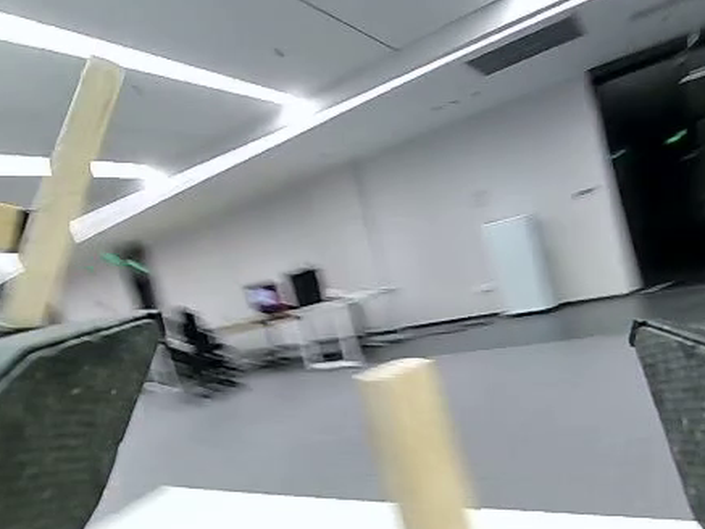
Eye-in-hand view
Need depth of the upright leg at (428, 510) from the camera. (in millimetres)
I'd say 184 mm.

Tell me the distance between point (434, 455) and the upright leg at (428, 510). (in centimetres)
That's roughly 2.1 cm.

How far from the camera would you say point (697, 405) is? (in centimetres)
7.1 cm or so.

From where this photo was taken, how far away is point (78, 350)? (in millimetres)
About 73 mm.

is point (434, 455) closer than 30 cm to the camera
yes

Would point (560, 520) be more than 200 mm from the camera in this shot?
yes

